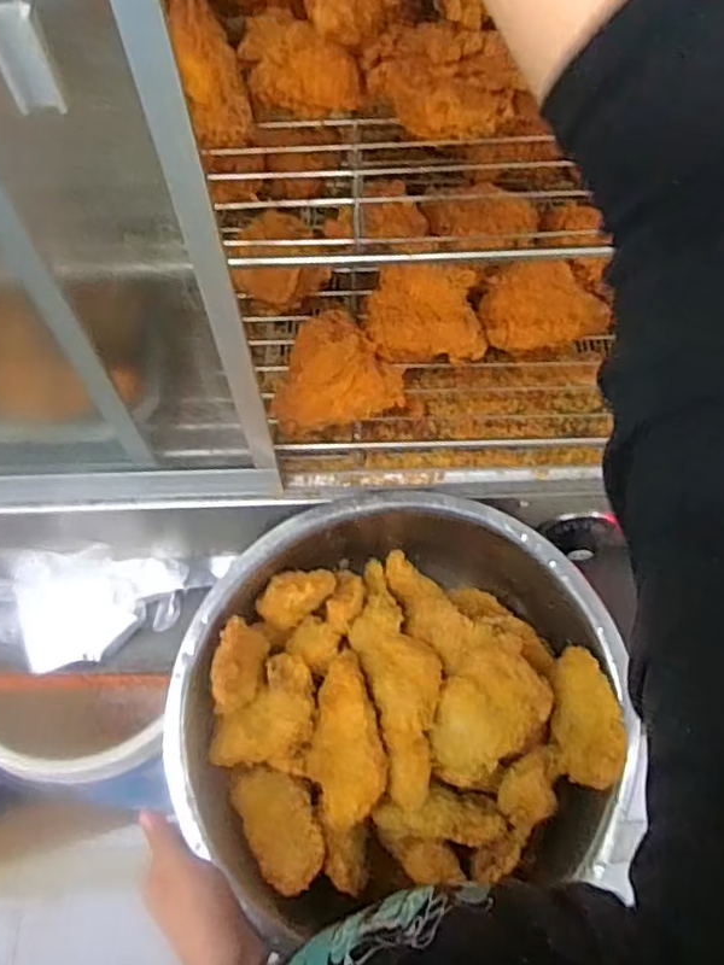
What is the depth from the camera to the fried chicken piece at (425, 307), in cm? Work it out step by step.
Edge pixels: (364, 324), (481, 324)
Real size across the view ≈ 9.3 cm
Apparent size = 481 - 364 = 117 px
Focal length ≈ 720 px
Depth = focal length · real size / apparent size = 720 · 9.3 / 117 = 57.2 cm
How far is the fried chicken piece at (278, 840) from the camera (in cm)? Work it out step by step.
Edge pixels: (257, 767), (305, 891)
Real size across the view ≈ 10.0 cm
Apparent size = √((305 - 257)² + (891 - 767)²) = 133 px
Depth = focal length · real size / apparent size = 720 · 10.0 / 133 = 54.1 cm
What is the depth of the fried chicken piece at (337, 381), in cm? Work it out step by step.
Edge pixels: (271, 400), (405, 400)
Real size across the view ≈ 10.2 cm
Apparent size = 405 - 271 = 134 px
Depth = focal length · real size / apparent size = 720 · 10.2 / 134 = 54.8 cm
